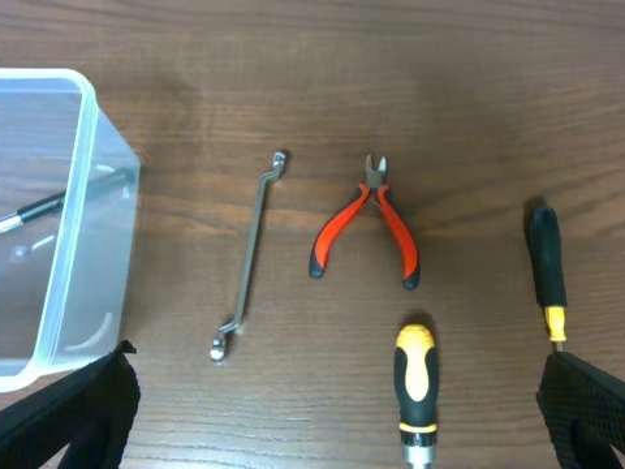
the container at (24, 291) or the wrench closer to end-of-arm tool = wrench
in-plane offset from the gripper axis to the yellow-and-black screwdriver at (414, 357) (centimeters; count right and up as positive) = 5.1, -11.7
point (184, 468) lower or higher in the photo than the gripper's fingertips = lower
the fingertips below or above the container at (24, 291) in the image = below
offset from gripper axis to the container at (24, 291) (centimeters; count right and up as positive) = -23.4, -9.9
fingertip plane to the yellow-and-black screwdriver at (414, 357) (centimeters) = 14.5
